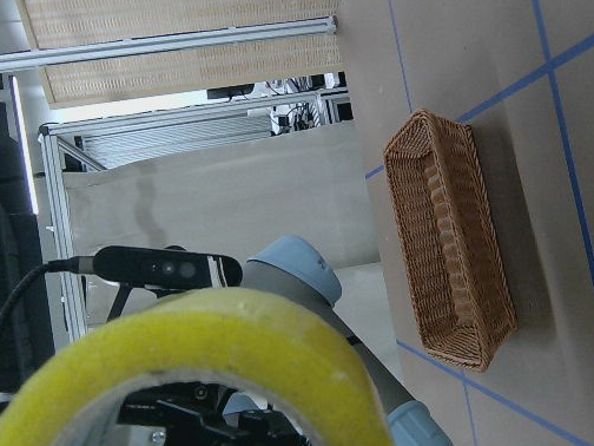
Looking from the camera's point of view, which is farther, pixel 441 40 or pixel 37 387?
pixel 441 40

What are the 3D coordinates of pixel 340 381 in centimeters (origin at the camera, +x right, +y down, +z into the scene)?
(0.9, 3.3, 11.5)

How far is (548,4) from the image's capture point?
1.673 ft

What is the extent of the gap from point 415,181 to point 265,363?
0.807 m

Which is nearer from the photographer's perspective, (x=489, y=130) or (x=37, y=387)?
(x=37, y=387)

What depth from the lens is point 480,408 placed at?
2.863 ft

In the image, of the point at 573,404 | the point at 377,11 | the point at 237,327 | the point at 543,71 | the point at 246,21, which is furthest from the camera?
the point at 246,21

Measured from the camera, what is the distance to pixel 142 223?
72.90 inches

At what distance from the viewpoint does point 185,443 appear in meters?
0.247

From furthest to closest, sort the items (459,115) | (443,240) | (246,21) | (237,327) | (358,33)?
1. (246,21)
2. (358,33)
3. (443,240)
4. (459,115)
5. (237,327)

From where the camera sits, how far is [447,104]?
2.566ft

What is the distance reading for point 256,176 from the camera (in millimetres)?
1850

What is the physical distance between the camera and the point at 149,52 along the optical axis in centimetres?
140.2

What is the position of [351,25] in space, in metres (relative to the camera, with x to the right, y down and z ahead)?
(0.124, -0.446, 1.208)

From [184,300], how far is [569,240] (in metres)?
0.525

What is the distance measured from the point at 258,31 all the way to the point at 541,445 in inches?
44.88

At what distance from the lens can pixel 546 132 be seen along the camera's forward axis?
21.79 inches

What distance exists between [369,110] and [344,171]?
656mm

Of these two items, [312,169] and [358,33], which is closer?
[358,33]

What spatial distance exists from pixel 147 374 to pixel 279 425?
16.1 cm

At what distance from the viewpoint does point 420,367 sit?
3.814 feet

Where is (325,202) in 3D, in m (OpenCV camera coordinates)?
(0.098, -0.070, 1.841)

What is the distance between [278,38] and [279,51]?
0.358m
